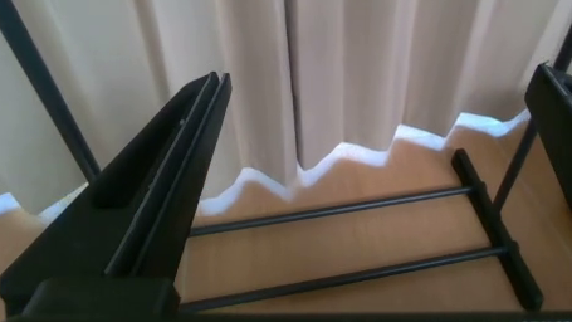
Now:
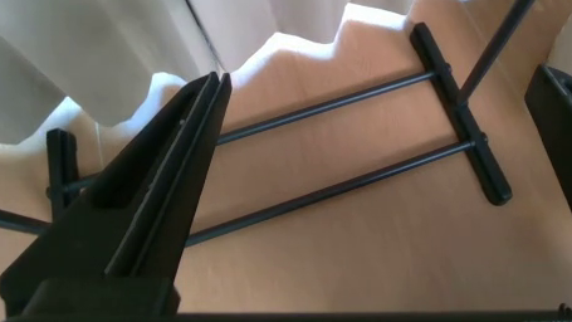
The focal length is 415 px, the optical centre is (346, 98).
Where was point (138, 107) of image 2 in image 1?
[223, 191]
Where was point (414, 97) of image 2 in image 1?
[453, 207]
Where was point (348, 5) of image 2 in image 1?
[400, 126]
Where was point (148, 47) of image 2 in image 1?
[249, 140]
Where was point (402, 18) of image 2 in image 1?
[443, 141]
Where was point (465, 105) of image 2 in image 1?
[498, 216]
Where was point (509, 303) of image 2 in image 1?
out of view
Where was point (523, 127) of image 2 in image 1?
[551, 243]
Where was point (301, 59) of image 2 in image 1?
[360, 165]
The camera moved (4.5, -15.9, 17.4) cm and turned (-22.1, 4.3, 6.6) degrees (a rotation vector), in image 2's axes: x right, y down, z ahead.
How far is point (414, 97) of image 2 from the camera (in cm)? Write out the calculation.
In image 1: (453, 207)
Lens distortion: small
Corrected for the turn = (453, 207) rotated by (22.1, -4.3, -6.6) degrees = (421, 33)
Shift in y = 33 - 97 = -64 px
Pixels from centre = 33 - 98 = -65 px
Depth = (focal length * move down - pixels from centre * move ahead) / shift = (415 * (-15.9) - (-65) * 17.4) / (-64) = (-6598.5 - (-1131)) / (-64) = -5467.5 / (-64) = 85.4 cm
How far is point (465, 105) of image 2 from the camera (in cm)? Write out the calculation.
In image 1: (498, 216)
Lens distortion: small
Corrected for the turn = (498, 216) rotated by (22.1, -4.3, -6.6) degrees = (463, 37)
Shift in y = 37 - 105 = -68 px
Pixels from centre = 37 - 98 = -61 px
Depth = (focal length * move down - pixels from centre * move ahead) / shift = (415 * (-15.9) - (-61) * 17.4) / (-68) = (-6598.5 - (-1061.4)) / (-68) = -5537.1 / (-68) = 81.4 cm
